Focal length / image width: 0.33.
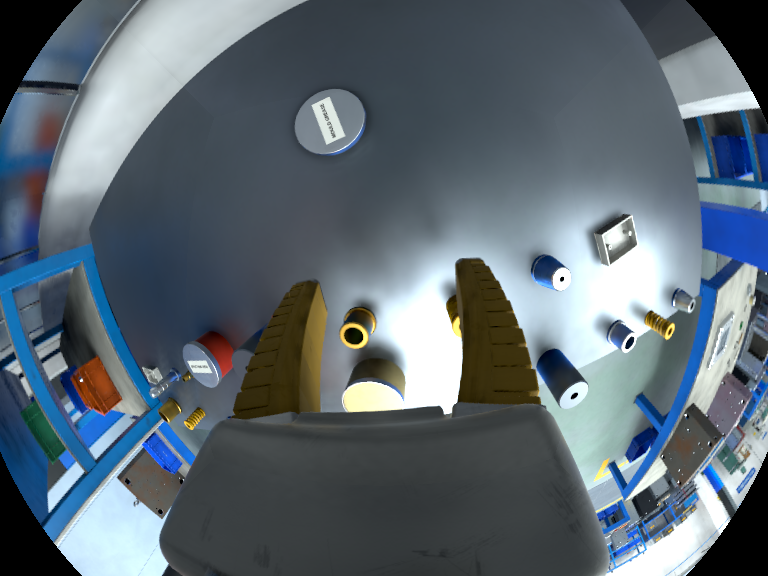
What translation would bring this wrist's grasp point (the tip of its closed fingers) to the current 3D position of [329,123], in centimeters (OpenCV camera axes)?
(-5.6, -16.0, 3.5)

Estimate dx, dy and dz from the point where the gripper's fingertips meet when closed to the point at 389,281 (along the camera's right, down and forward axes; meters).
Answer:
(0.003, -0.007, 0.087)

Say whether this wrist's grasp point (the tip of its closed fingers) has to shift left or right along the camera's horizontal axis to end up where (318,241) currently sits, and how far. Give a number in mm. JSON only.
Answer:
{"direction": "left", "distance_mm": 70}

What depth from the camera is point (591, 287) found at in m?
0.227

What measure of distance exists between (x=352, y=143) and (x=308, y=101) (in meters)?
0.070

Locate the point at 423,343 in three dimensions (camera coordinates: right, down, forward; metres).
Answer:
(0.044, 0.062, 0.272)

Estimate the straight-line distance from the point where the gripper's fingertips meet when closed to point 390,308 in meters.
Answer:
0.098

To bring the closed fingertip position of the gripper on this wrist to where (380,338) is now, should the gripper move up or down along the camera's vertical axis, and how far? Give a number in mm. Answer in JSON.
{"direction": "down", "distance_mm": 55}

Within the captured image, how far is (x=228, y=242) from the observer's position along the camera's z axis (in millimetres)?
264

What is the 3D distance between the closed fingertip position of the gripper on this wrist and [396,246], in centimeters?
8.6

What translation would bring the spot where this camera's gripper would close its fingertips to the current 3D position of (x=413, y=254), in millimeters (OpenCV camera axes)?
(26, -34, 75)

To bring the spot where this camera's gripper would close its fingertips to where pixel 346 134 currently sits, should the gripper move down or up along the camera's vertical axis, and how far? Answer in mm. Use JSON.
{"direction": "up", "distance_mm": 146}

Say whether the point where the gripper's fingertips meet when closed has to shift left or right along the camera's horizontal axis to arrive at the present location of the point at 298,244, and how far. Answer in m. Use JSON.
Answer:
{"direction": "left", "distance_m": 0.094}

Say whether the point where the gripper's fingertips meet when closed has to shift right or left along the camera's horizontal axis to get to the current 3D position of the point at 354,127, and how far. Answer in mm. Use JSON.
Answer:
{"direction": "left", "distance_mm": 31}

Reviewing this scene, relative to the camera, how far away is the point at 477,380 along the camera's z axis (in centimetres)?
6.6

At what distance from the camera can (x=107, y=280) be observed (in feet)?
1.093

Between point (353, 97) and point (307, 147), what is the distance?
0.222 feet

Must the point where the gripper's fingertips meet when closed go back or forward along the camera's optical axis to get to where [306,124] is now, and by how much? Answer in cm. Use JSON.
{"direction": "forward", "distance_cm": 3.7}

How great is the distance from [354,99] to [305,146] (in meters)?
0.067

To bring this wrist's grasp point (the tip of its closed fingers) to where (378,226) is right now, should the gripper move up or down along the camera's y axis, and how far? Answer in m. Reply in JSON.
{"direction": "up", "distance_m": 0.061}
